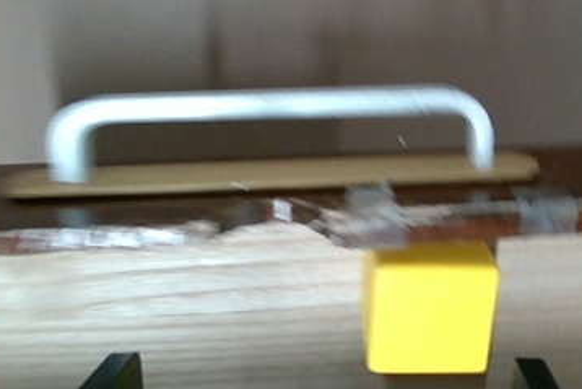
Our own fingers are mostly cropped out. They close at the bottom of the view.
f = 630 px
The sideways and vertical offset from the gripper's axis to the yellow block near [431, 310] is 3.6cm right and 2.2cm down.
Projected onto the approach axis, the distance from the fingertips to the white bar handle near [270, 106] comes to 8.7cm.
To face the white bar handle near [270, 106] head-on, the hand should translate 2.8cm left and 6.5cm up.
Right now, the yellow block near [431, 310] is 10.8cm from the gripper tips.
